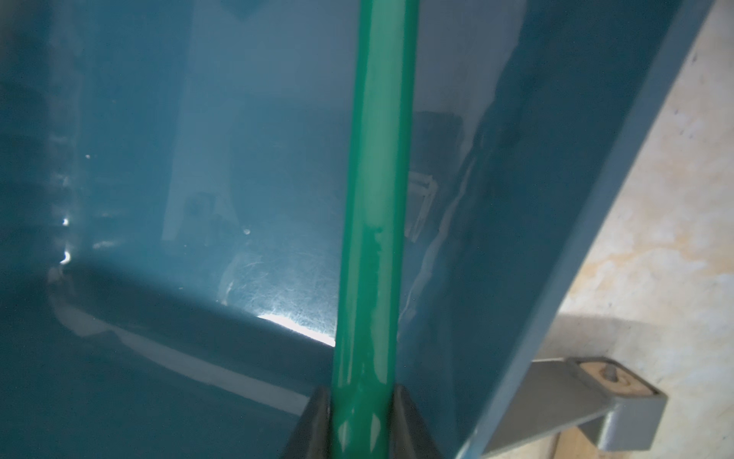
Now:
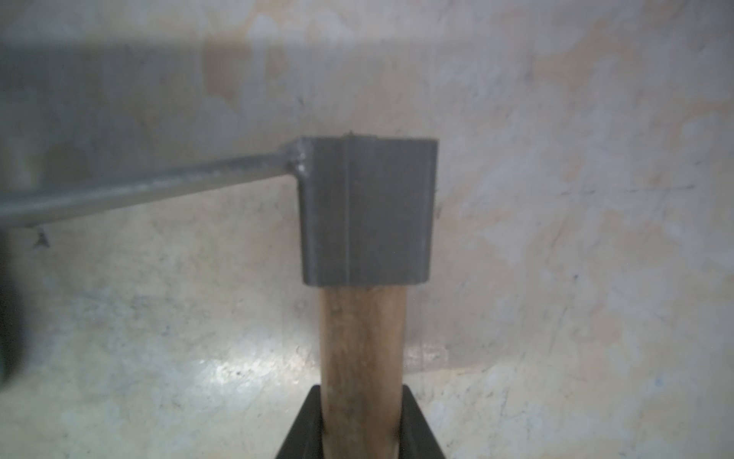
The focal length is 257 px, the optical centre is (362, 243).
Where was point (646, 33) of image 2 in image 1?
out of view
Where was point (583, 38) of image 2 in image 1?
out of view
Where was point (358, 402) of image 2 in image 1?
out of view
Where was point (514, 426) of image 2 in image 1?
out of view
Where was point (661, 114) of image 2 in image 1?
out of view
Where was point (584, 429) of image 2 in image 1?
out of view
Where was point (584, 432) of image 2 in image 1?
out of view
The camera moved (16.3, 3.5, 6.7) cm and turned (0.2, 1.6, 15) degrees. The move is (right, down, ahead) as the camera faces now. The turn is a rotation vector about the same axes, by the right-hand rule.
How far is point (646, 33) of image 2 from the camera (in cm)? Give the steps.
Same point in image 1: out of view, so can't triangulate
Depth ≈ 8.0 cm
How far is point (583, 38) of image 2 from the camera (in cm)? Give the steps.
Same point in image 1: out of view, so can't triangulate
Depth ≈ 8.0 cm
